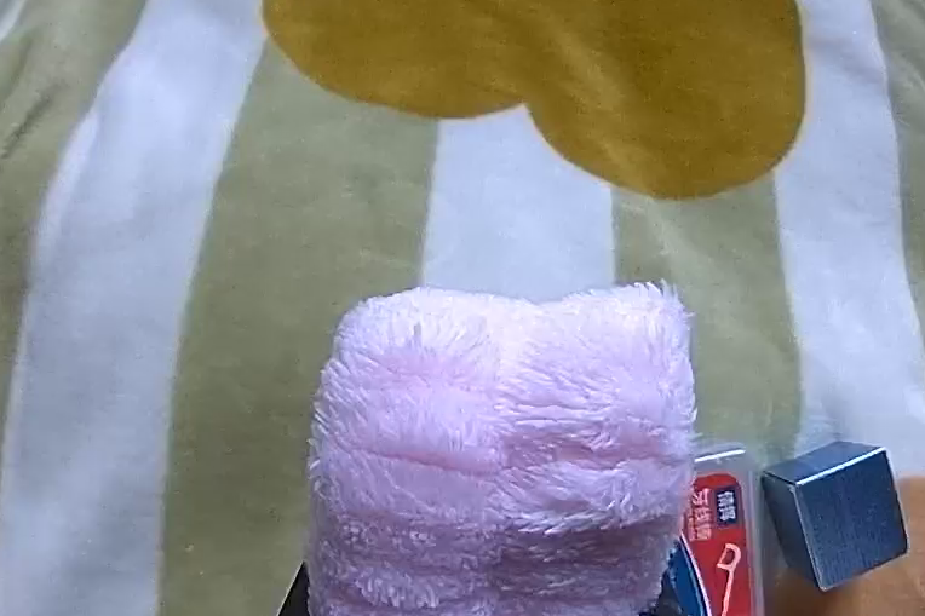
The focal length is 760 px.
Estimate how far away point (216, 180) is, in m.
0.263
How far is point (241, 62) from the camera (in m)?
0.279
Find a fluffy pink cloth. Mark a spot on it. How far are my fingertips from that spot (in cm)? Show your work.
Where the fingertips would meet: at (480, 584), depth ≈ 13.1 cm
Fluffy pink cloth: at (500, 454), depth ≈ 9.2 cm
Forward = object depth - fingertip depth = 9.2 - 13.1 = -3.9 cm
Right of the fingertips ≈ 0.3 cm
Down from the fingertips ≈ -2.7 cm
Total distance = √(forward² + right² + down²) = √((-3.9)² + 0.3² + (-2.7)²) = 4.8 cm
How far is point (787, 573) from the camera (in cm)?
25.2
